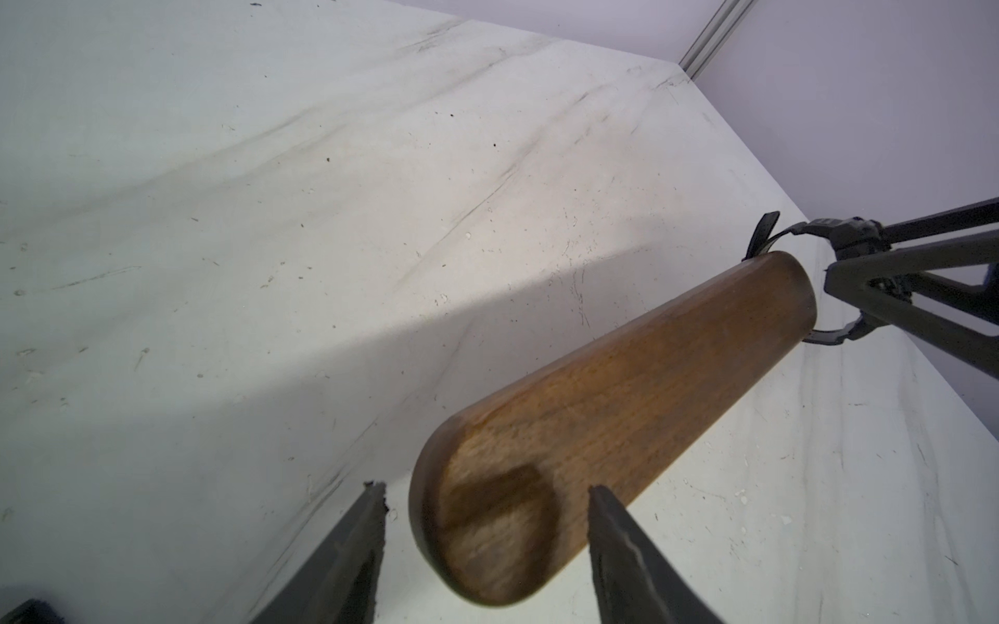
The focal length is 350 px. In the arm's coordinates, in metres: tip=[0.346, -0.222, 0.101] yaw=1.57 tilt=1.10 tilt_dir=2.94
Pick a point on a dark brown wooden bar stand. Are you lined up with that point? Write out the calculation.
Dark brown wooden bar stand: at (622, 388)
Spot straight below the gripper: (491, 505)
Offset right in the picture ≈ 0.048 m
Offset up in the picture ≈ 0.036 m
Picture right, in the arm's axes = (cos(yaw), sin(yaw)) = (cos(1.57), sin(1.57)) = (0.001, 1.000)
Picture up, in the arm's axes = (-sin(yaw), cos(yaw)) = (-1.000, 0.001)
Move = offset right × picture right + offset up × picture up = 0.048 × (0.001, 1.000) + 0.036 × (-1.000, 0.001) = (-0.036, 0.048) m
Target = tip + move = (0.346, -0.222) + (-0.036, 0.048) = (0.310, -0.174) m
Length of the move = √((-0.036)² + 0.048²) = 0.060 m
Lined up (within 0.02 m)? 0.060 ≥ 0.02, so no
